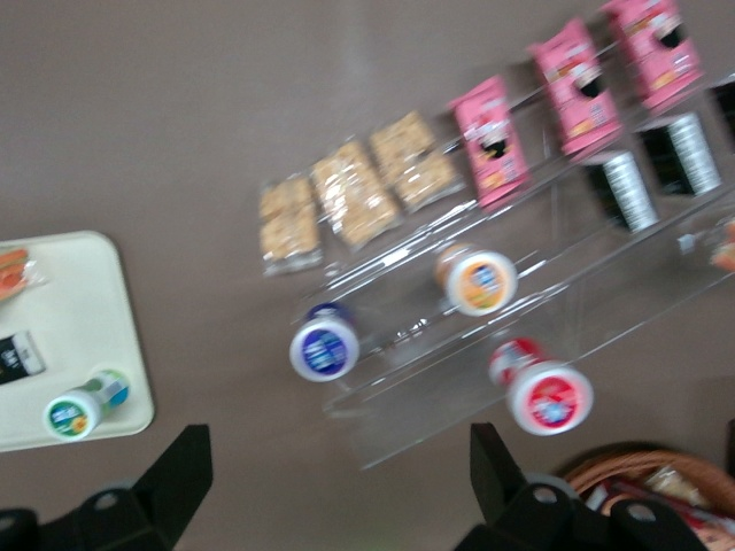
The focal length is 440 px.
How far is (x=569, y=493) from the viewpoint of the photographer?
10.1 centimetres

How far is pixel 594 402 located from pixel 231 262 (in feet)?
1.67

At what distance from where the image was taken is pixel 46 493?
59.7 centimetres

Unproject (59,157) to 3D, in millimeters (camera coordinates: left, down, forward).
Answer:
(372, -141, 520)

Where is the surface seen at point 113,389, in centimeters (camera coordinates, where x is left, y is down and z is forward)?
(32.1, 14.1, 54.3)

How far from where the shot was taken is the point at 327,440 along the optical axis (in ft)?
1.94

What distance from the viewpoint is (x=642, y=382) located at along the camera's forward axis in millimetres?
587

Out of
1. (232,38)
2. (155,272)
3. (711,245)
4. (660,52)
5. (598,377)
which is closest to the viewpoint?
(711,245)

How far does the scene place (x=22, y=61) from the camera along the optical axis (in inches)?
19.74

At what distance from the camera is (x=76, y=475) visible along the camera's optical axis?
0.59 meters

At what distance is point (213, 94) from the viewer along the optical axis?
20.14 inches

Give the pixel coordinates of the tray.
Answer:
[68,310]

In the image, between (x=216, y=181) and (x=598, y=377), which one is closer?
(x=216, y=181)

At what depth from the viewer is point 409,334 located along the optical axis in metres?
0.56

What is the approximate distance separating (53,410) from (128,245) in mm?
202

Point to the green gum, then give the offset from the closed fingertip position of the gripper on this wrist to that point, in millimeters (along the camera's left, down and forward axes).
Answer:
(80, 411), offset (319, 99, 338)

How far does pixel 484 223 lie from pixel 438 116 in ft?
0.46

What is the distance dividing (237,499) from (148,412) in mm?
170

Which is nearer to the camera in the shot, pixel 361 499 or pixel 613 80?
pixel 613 80
